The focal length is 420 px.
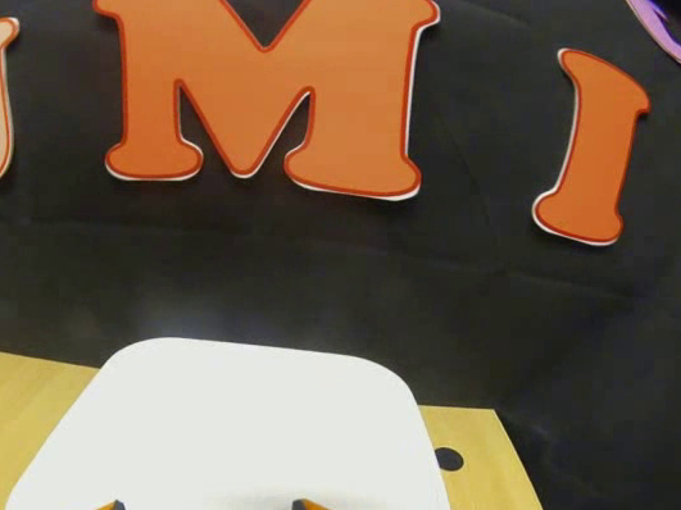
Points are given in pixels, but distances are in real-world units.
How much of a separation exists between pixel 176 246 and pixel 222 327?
148mm

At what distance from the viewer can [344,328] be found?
0.539 metres

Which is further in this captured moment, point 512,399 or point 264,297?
point 512,399

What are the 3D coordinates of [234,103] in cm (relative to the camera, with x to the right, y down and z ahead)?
(-9.4, -18.1, 38.7)

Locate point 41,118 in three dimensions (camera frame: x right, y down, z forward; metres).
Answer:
(-0.334, -0.216, 0.380)

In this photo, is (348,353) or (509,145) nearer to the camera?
(509,145)

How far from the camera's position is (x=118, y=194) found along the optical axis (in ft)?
1.434

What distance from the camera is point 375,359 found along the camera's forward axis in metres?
0.570

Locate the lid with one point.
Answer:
(236, 455)

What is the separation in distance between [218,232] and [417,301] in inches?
10.36

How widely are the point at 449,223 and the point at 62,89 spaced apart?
1.560 feet

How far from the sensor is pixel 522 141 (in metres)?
0.413

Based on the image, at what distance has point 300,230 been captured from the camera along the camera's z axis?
0.468 metres

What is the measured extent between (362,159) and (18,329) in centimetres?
64.6

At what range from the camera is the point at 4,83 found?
34.7 centimetres

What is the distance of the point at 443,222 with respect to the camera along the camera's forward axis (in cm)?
46.4

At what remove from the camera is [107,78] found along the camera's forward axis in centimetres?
36.6

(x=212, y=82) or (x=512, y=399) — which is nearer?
(x=212, y=82)
